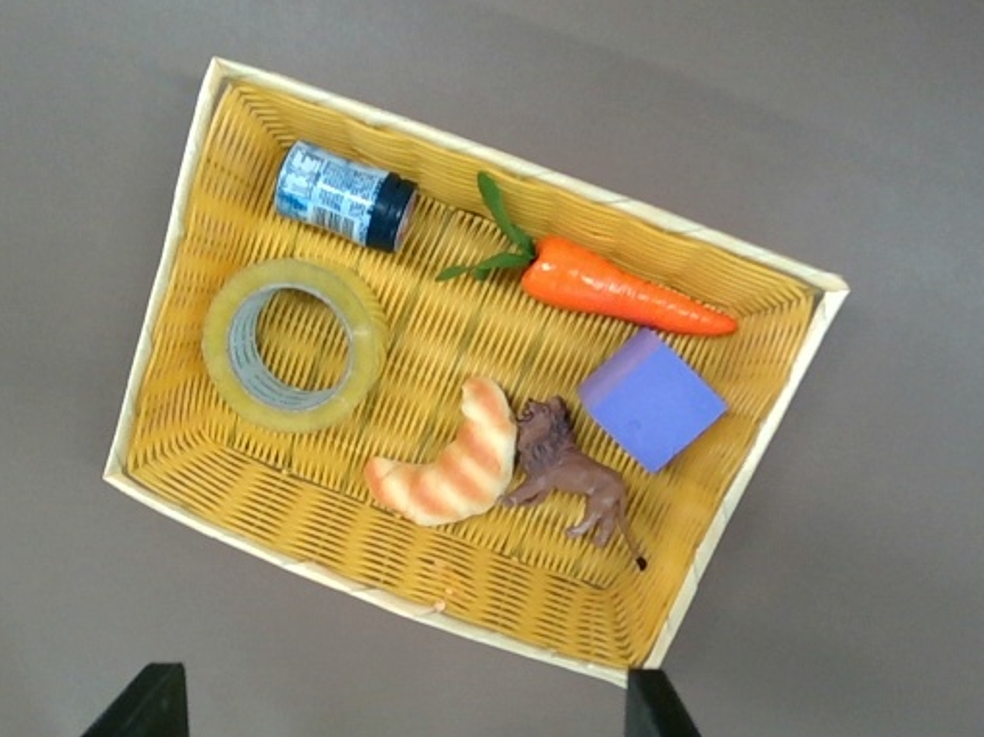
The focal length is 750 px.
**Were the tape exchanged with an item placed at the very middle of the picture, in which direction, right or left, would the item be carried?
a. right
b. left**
b

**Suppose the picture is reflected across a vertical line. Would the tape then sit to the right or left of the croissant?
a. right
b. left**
a

